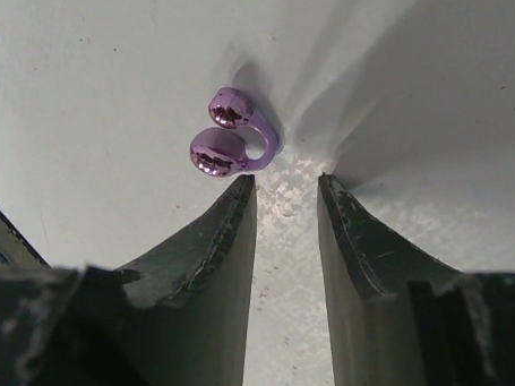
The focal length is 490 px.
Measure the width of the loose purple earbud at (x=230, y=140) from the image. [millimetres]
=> 21 millimetres
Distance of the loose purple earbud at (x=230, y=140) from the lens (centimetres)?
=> 15 centimetres
